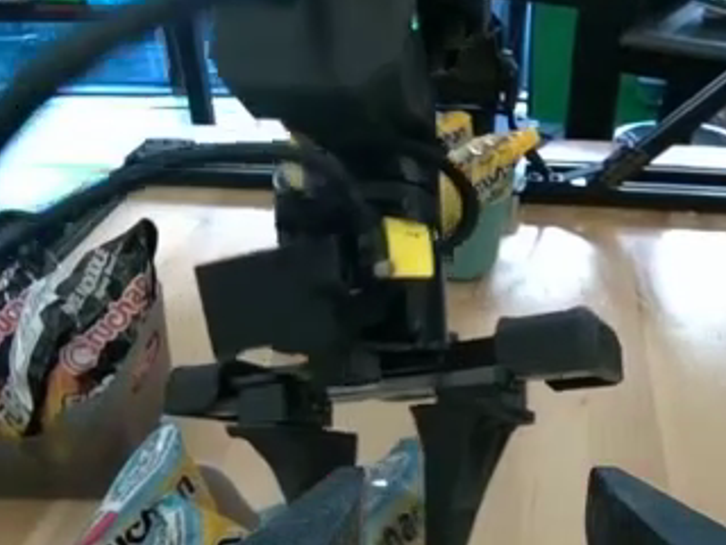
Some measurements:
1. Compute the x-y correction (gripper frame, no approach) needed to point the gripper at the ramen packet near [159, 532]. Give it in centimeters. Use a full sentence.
To center the ramen packet near [159, 532] on the tool axis, the gripper moves 12 centimeters to the left and 12 centimeters down.
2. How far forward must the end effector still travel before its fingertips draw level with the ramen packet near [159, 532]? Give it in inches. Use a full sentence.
The ramen packet near [159, 532] lies ahead of the gripper tips, along the gripper axis, by 7 inches.
